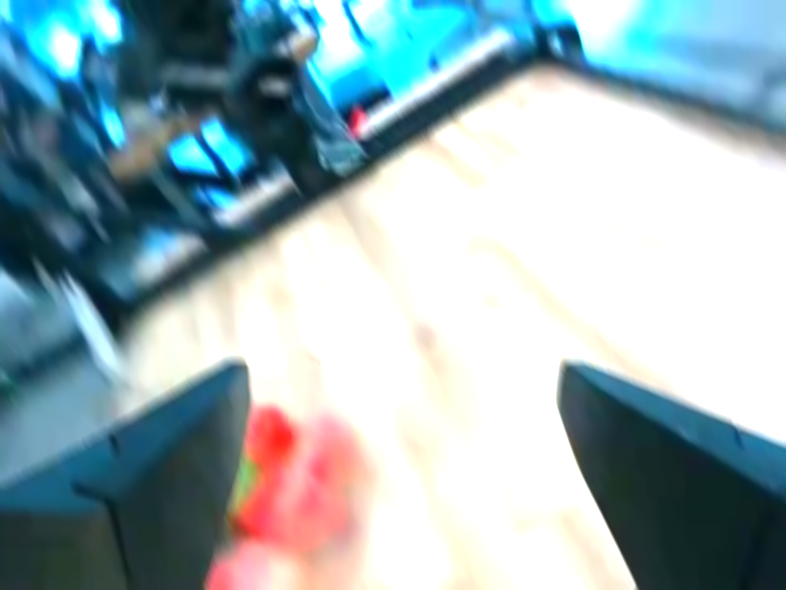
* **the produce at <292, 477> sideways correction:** left 6.4 cm
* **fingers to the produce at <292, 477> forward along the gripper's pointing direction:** 20.6 cm
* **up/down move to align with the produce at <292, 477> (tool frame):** down 19.6 cm
